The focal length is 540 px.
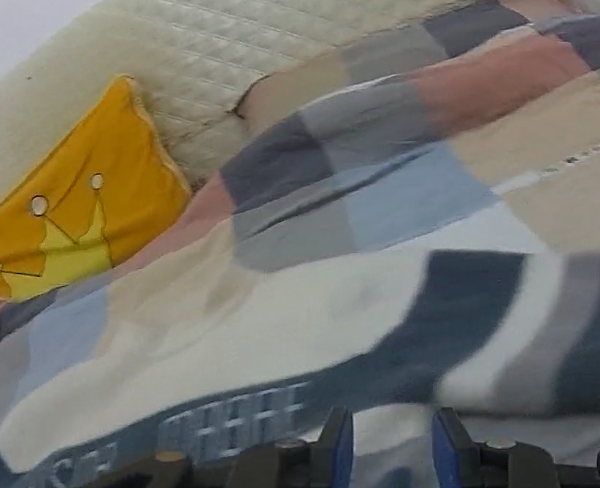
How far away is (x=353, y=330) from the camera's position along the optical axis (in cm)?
42.6

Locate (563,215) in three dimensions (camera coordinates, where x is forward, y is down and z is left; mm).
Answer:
(471, -31, -248)

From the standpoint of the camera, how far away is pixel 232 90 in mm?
1101

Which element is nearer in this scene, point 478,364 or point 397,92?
point 478,364

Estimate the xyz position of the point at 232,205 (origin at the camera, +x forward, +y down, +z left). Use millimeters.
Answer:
(842, -60, 106)

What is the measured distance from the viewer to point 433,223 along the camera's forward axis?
568 millimetres

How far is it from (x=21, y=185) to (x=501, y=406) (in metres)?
1.127

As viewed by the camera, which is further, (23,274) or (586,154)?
(23,274)

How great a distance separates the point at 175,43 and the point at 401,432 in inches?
39.28

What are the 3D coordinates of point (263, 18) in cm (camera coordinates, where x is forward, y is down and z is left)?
(105.1, -46.2, 8.8)

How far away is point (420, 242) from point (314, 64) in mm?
591

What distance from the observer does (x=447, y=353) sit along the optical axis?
344mm

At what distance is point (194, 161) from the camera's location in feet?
3.760

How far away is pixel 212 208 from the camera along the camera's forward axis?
871mm

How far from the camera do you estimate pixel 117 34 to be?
3.528 ft

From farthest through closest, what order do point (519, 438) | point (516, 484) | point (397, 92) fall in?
point (397, 92) > point (519, 438) > point (516, 484)

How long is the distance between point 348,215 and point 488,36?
461mm

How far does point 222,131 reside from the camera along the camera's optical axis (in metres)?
1.126

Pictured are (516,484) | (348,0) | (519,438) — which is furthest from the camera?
(348,0)

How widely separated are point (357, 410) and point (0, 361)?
78.6 centimetres

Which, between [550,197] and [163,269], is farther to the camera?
[163,269]

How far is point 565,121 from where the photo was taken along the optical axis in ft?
2.053

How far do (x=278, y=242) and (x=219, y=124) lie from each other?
0.510m
